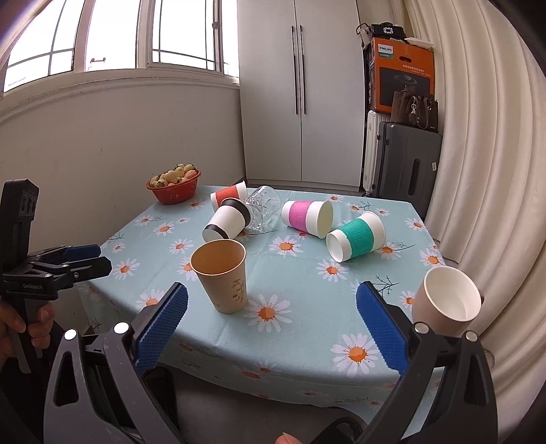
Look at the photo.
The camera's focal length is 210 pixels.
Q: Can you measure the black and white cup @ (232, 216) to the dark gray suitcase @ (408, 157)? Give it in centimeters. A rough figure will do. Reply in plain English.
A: Estimated: 109 centimeters.
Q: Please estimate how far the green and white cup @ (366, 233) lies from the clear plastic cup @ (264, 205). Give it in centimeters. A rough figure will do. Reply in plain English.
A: I get 22 centimeters.
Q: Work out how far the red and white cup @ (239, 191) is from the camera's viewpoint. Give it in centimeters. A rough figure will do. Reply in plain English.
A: Around 50 centimeters.
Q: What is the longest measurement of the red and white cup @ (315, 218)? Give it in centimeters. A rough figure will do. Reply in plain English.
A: Approximately 11 centimeters.
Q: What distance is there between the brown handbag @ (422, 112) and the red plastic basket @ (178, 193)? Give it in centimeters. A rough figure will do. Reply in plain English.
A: Looks like 128 centimeters.
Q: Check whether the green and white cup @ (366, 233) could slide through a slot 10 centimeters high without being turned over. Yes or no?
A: Yes
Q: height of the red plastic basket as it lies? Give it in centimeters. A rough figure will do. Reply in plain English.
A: It stands 6 centimeters high.
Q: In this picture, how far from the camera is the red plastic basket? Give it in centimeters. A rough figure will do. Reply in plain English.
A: Maybe 58 centimeters.
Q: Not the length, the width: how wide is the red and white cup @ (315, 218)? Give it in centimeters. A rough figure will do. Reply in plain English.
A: Roughly 6 centimeters.
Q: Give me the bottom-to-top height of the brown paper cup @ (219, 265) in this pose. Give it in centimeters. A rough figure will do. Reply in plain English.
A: I'd say 9 centimeters.
